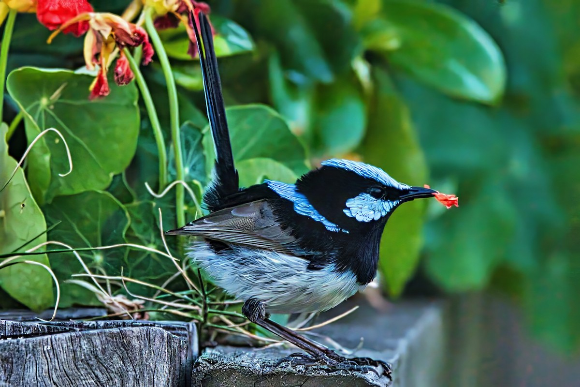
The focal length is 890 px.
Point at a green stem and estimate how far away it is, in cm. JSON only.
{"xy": [173, 110], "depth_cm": 26.6}
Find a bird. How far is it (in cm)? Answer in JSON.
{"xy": [290, 229], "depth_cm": 23.4}
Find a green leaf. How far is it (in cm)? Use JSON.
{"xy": [404, 171], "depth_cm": 33.2}
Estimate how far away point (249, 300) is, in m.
0.24
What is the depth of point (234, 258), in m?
0.24
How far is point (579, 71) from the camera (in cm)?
40.9
